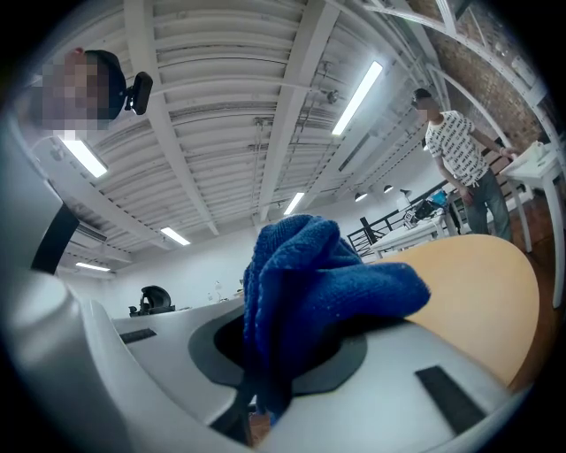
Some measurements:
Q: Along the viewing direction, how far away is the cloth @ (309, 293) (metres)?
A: 0.06
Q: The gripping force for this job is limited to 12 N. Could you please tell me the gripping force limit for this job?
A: 12 N
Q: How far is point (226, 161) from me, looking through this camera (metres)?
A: 2.03
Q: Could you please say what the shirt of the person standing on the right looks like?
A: White with a dark repeated pattern
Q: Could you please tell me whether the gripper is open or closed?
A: It appears to be closed on the item it is holding.
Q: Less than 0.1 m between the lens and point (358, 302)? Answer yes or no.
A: Yes
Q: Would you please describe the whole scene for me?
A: A robot gripper holds a blue cloth near a round, light wood-coloured surface in a large indoor room. A person in a patterned shirt stands by a white table on the right, and another person wearing dark headgear is partly visible at the upper left. The ceiling is white with beams and long bright lights.
